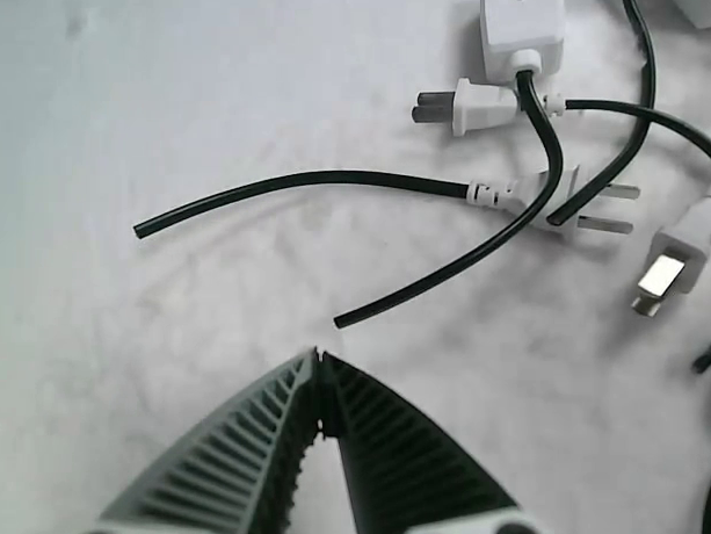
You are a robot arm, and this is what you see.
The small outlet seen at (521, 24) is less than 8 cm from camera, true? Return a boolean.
False
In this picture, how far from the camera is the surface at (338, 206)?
17.2 cm.
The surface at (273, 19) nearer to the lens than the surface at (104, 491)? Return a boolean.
False
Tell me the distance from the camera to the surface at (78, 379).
17.1 cm.
